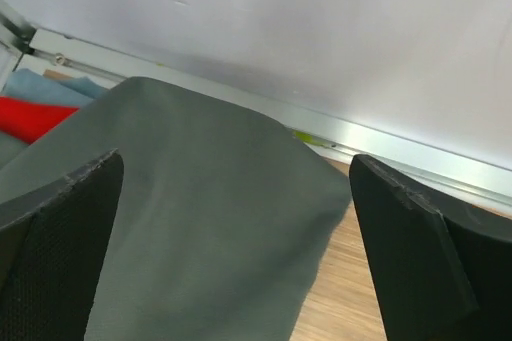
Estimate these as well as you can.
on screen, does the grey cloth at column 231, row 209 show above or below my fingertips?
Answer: In the image, the grey cloth at column 231, row 209 is below the fingertips.
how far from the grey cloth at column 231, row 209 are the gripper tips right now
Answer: 102 millimeters, roughly.
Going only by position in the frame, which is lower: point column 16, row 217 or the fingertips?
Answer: Point column 16, row 217 is lower in the frame.
